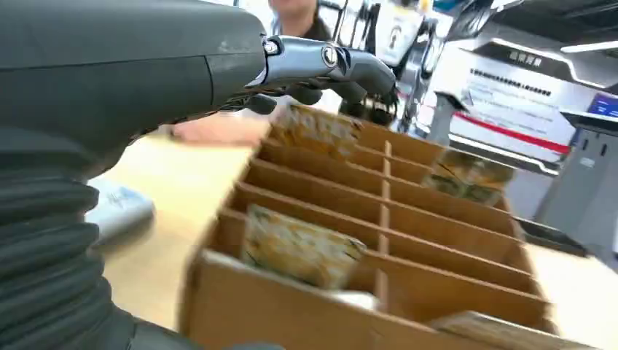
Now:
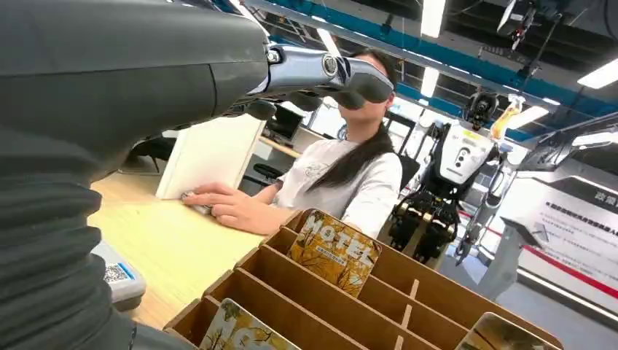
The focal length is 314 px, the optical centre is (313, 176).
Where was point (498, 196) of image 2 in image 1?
[429, 71]
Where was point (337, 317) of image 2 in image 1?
[336, 180]
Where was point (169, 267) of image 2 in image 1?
[164, 187]
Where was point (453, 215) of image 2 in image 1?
[392, 97]
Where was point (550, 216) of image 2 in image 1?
[474, 82]
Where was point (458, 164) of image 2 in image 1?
[391, 45]
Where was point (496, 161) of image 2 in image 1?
[426, 35]
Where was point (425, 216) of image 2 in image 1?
[367, 102]
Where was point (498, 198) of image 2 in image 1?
[430, 73]
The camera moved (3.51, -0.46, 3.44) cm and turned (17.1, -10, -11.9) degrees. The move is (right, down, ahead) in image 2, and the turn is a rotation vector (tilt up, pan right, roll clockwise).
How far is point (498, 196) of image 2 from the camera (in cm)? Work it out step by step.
Match in image 1: (429, 71)
Lens distortion: small
Without the rotation = (429, 71) rotated by (-17.1, 10, 11.9) degrees = (500, 196)
Shift in x = 500 - 498 = 2 px, too small to triangulate
Depth ~ 176.3 cm
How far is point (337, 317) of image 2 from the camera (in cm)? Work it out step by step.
Match in image 1: (336, 180)
Lens distortion: small
Without the rotation = (336, 180) rotated by (-17.1, 10, 11.9) degrees = (383, 289)
Shift in x = 383 - 337 = 46 px
Pixels from centre = 383 - 313 = 70 px
Depth = (focal length * move right - pixels from centre * move ahead) / shift = (314 * 3.51 - 70 * 3.44) / 46 = (1102.14 - 240.8) / 46 = 861.34 / 46 = 18.7 cm
